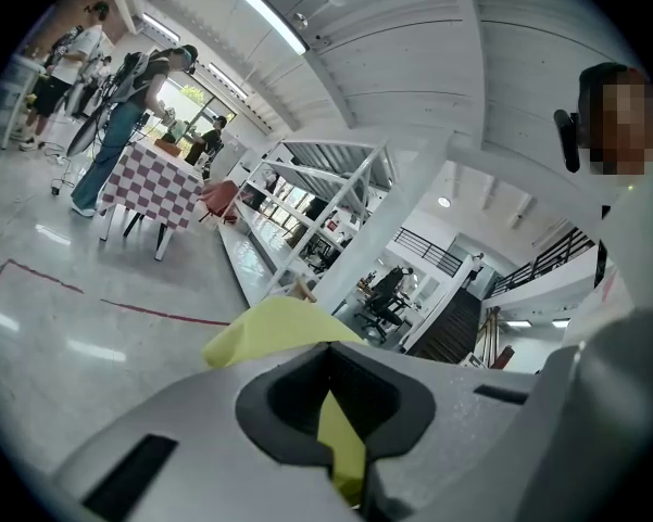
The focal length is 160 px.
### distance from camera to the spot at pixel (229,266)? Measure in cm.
About 203.6 cm from the camera.

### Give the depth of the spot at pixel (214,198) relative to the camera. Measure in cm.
Depth: 239.1 cm.

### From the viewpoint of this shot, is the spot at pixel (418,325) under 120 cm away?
no

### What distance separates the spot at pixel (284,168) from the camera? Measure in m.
Approximately 2.075 m.

